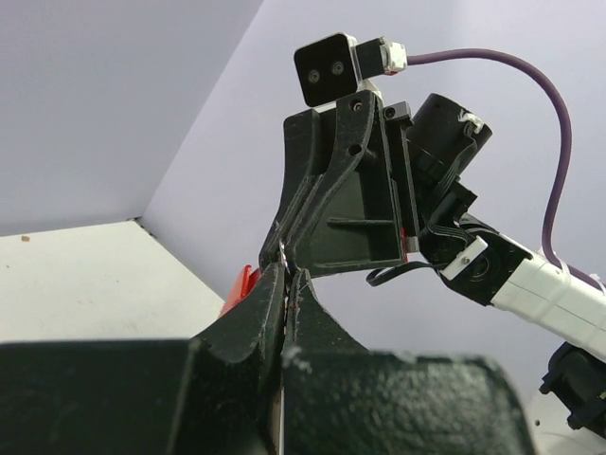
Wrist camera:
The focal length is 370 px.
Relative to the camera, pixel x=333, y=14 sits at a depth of 72 cm.
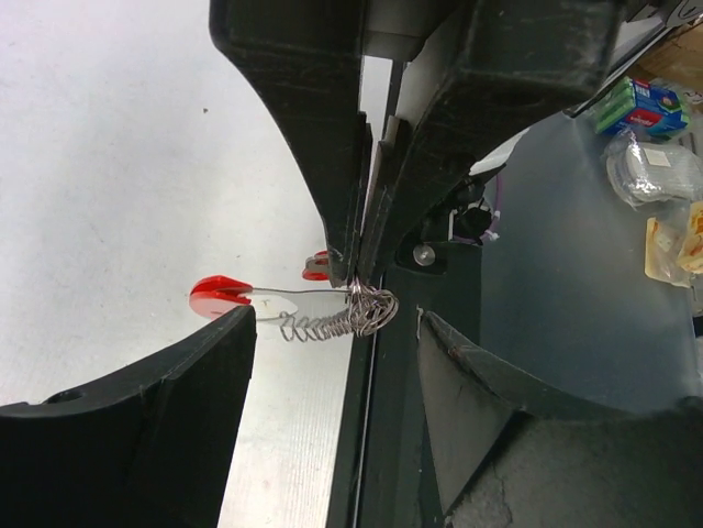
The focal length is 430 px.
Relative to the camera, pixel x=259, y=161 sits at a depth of 54 cm.
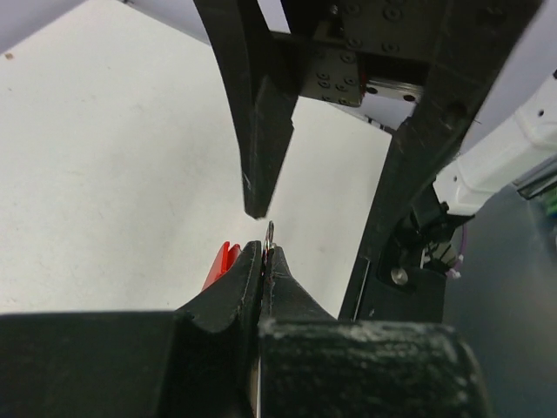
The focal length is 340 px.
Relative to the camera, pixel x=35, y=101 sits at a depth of 56 cm.
